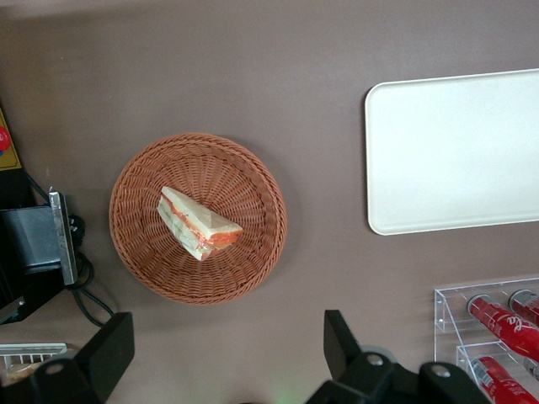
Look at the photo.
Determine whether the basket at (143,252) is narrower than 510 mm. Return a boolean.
True
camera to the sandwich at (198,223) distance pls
484 mm.
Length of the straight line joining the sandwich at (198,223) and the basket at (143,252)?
163 mm.
